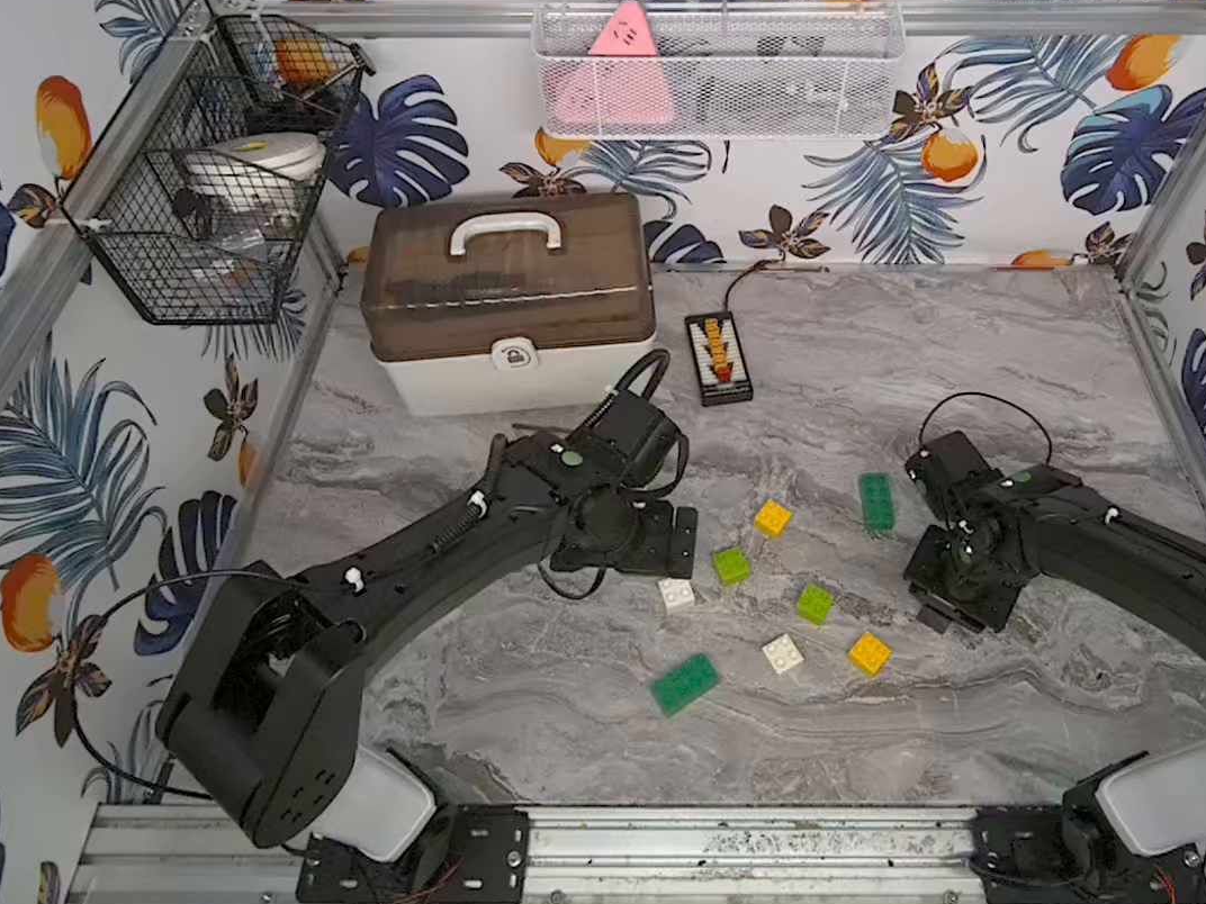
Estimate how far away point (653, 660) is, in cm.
87.8
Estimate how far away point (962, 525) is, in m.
0.685
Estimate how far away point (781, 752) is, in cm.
82.2
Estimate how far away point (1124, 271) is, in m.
1.249
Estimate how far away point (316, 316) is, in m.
1.234
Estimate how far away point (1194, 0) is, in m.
0.951
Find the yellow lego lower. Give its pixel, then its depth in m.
(869, 653), 0.866 m
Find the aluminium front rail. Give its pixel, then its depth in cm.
(582, 856), 77.3 cm
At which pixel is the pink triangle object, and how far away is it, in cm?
(621, 84), 90.5 cm
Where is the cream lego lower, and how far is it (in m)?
(781, 651), 0.861 m
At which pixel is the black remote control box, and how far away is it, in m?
(722, 377), 1.088 m
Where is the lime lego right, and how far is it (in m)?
(816, 604), 0.902 m
